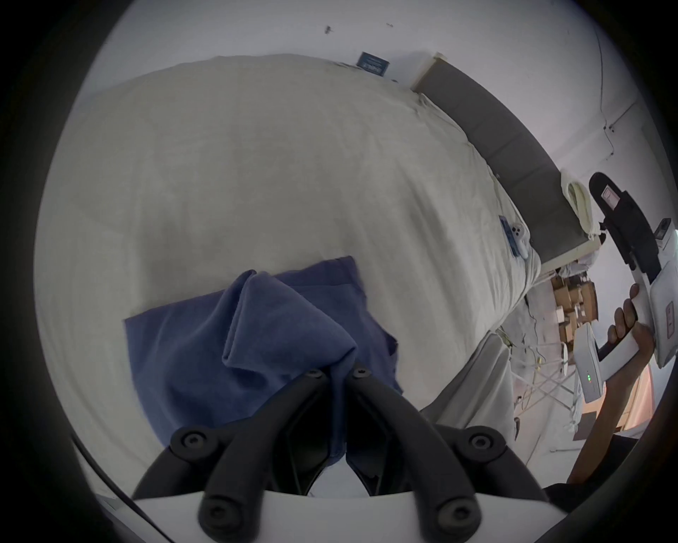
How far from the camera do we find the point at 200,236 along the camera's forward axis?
0.18 meters

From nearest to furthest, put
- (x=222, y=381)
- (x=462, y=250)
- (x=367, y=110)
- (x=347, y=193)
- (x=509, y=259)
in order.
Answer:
(x=222, y=381) < (x=347, y=193) < (x=462, y=250) < (x=367, y=110) < (x=509, y=259)

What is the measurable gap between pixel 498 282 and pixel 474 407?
302mm

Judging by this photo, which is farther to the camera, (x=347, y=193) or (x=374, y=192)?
(x=374, y=192)

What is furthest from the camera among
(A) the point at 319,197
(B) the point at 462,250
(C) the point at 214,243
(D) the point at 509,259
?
(D) the point at 509,259

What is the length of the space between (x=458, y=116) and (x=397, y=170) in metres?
0.75

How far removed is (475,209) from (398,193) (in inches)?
11.71

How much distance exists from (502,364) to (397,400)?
445 millimetres

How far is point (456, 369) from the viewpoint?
0.27 m

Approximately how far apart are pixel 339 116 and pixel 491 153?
0.70m

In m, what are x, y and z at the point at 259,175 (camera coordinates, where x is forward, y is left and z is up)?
(0.232, 0.106, 0.128)

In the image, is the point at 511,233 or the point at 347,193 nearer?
the point at 347,193

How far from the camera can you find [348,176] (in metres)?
0.29

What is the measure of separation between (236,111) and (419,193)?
1.282 ft

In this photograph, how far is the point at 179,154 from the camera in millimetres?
192

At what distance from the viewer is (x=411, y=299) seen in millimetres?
268

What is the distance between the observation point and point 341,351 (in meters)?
0.11

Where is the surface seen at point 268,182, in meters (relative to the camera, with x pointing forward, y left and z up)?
(0.235, 0.093, 0.117)

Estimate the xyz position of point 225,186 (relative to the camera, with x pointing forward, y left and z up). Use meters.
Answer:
(0.208, 0.142, 0.106)

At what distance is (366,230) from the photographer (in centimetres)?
27.2

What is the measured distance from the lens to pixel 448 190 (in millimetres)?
421

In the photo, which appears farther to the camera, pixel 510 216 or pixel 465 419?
pixel 510 216

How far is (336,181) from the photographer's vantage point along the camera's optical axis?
28.1 cm
